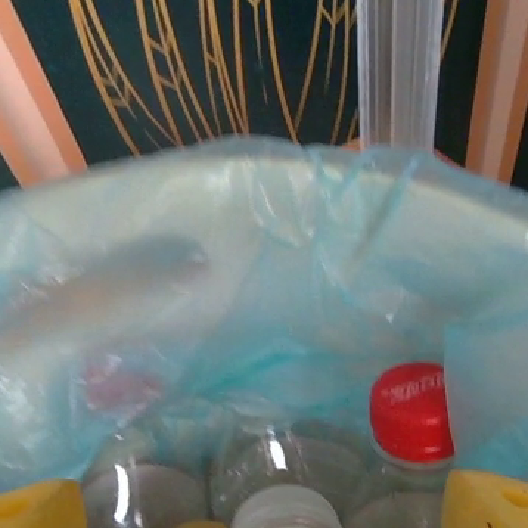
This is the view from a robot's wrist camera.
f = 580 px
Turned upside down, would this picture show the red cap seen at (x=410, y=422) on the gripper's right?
no
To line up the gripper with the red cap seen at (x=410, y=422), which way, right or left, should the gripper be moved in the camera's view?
right
